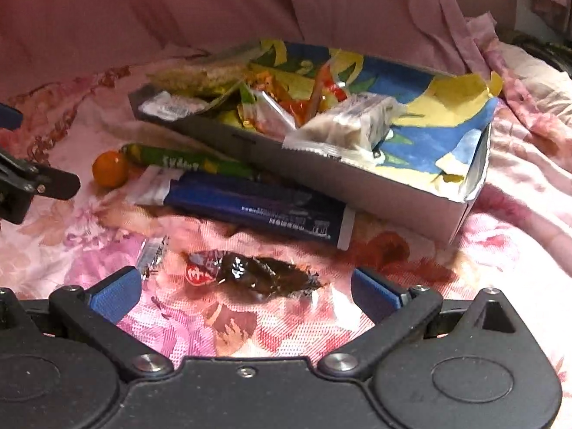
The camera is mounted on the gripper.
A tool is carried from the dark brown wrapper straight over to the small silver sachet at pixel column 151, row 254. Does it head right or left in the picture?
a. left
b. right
a
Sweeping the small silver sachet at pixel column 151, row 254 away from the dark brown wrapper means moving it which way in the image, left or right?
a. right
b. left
b
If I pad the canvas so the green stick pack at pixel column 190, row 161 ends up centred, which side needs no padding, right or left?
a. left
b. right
b
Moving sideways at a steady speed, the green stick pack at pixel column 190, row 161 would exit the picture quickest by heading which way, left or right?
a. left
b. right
a
